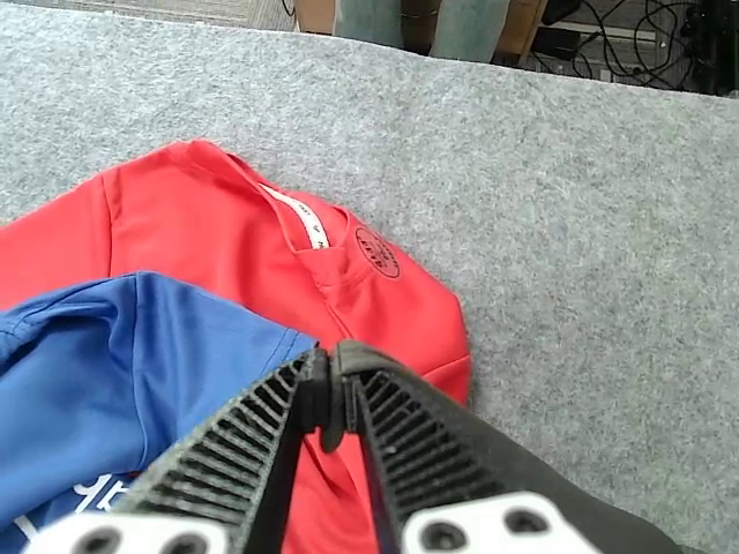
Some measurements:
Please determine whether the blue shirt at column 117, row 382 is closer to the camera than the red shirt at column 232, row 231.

yes

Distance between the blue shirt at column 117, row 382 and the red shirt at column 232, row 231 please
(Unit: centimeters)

9.5 cm or so.

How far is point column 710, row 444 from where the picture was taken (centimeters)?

Roughly 25.6 cm from the viewpoint.

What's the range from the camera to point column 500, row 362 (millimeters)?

I'd say 278 mm.

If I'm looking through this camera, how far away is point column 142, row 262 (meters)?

Point column 142, row 262 sits about 0.283 m away.

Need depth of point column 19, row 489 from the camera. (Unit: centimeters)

I'd estimate 20.7 cm.

